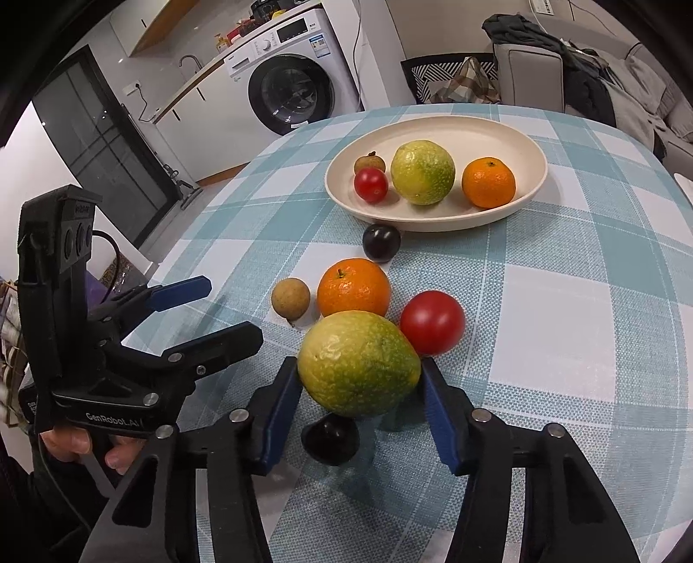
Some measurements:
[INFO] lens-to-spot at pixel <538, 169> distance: 6.5 inches
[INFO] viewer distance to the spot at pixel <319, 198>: 10.5 inches
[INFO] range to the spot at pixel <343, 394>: 3.8 inches
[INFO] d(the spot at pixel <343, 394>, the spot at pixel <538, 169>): 8.9 inches
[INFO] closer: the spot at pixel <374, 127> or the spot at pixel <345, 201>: The spot at pixel <345, 201>
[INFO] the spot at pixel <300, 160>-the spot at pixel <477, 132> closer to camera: The spot at pixel <477, 132>
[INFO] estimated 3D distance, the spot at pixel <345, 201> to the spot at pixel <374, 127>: 9.8 inches
